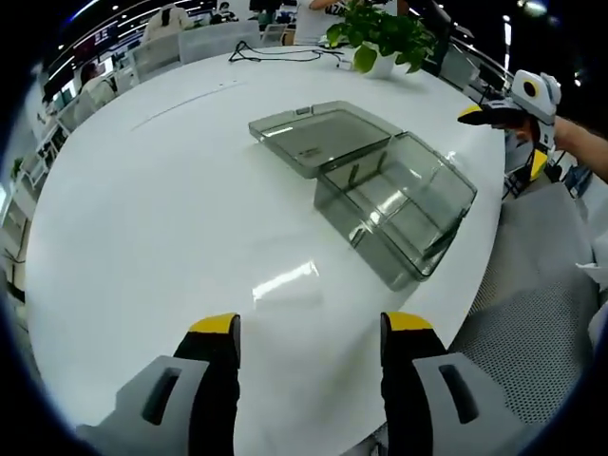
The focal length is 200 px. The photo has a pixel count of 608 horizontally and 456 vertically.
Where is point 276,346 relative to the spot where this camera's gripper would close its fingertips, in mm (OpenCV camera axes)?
(-26, 26, 7)

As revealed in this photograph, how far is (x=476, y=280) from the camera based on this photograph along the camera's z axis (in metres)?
0.16

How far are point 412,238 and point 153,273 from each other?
24.8 cm

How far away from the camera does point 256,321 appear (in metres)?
0.13

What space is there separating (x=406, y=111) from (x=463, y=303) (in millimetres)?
411

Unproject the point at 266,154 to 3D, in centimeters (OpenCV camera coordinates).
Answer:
(-5.0, -8.6, 22.3)

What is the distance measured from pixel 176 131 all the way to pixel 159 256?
0.723 feet

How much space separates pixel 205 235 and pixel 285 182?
0.310ft

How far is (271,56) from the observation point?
1.851ft

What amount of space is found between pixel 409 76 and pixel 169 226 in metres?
1.13

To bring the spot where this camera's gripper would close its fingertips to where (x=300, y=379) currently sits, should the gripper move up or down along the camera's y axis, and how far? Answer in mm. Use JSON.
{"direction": "down", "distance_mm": 49}

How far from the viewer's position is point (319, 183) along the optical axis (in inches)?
6.22

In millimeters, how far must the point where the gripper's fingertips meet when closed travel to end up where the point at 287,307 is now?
30

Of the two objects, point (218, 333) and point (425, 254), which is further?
point (425, 254)

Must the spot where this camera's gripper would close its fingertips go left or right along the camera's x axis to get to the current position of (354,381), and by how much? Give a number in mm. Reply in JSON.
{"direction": "right", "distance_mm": 31}

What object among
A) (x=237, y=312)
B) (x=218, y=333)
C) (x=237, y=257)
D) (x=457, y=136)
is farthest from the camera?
(x=457, y=136)

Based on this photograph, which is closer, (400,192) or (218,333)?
(218,333)

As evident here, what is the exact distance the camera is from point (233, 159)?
0.21 metres

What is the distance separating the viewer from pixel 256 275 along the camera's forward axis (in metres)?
0.15

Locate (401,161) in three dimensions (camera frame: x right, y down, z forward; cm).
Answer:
(12.6, -8.9, 24.0)

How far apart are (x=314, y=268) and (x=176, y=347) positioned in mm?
132

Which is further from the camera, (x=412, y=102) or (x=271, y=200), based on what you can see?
(x=412, y=102)

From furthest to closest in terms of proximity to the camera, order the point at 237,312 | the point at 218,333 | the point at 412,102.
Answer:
1. the point at 412,102
2. the point at 237,312
3. the point at 218,333

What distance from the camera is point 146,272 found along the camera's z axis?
0.439 ft

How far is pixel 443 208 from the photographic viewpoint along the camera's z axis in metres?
0.21

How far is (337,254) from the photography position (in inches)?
6.50

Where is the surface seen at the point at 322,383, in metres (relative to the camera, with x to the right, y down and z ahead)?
(0.010, 0.111, 0.110)
